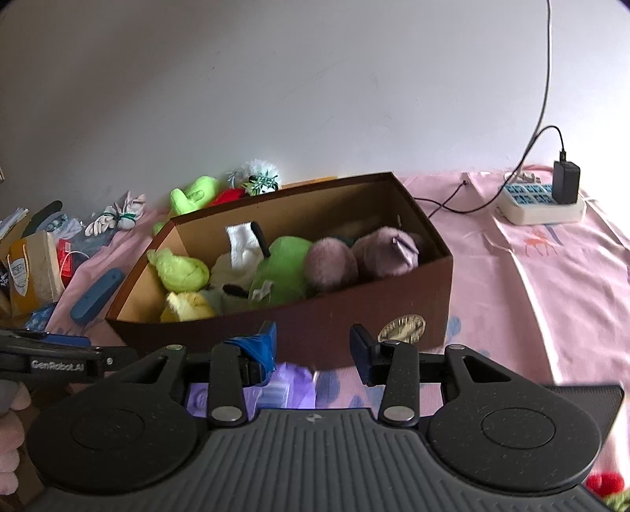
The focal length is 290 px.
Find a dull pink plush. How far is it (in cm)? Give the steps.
Pixel: (386, 253)
Edge pixels: (378, 229), (393, 276)
Size in pixels = √((393 − 378)² + (276 − 229)²) = 49 px
Actual size ≈ 3.5 cm
Depth = focal length × actual size ÷ size in pixels = 290 × 3.5 ÷ 49 = 20.7 cm
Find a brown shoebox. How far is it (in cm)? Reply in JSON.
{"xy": [349, 206], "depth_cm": 39.4}
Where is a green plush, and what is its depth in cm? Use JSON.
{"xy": [189, 199], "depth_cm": 58.8}
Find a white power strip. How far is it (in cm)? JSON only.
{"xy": [523, 203], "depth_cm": 37.5}
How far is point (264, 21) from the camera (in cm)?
45.1
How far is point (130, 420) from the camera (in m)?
0.048
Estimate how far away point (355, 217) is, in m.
0.403
